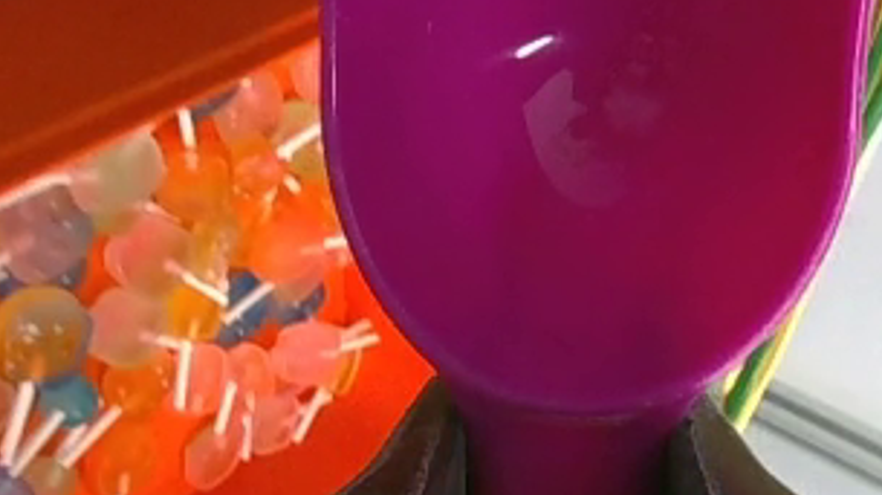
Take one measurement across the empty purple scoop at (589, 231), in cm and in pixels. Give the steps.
True size ≈ 5.0 cm
Edge pixels: (348, 231), (831, 231)
Size in the image = 831 − 348 = 483 px
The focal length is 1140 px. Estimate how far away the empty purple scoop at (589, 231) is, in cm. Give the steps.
Depth = focal length × true size / size in the image = 1140 × 5.0 / 483 = 11.8 cm
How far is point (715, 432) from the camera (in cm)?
11.8
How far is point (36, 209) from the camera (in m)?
0.25
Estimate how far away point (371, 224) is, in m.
0.12
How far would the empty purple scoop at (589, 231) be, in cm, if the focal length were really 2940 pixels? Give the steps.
Depth = focal length × true size / size in the image = 2940 × 5.0 / 483 = 30.4 cm
